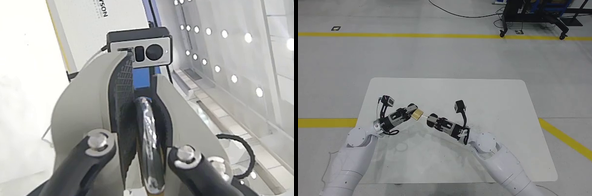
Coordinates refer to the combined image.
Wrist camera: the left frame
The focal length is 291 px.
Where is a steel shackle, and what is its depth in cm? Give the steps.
Location: (145, 142)
Endpoints: (145, 97), (156, 195)
Apparent size = sqrt((156 - 145)^2 + (195 - 97)^2) = 99 px
Actual size ≈ 3.6 cm
Depth = focal length * actual size / apparent size = 291 * 3.6 / 99 = 10.6 cm
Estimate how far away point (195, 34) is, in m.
7.26
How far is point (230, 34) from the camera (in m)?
6.80
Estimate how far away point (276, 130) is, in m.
6.26
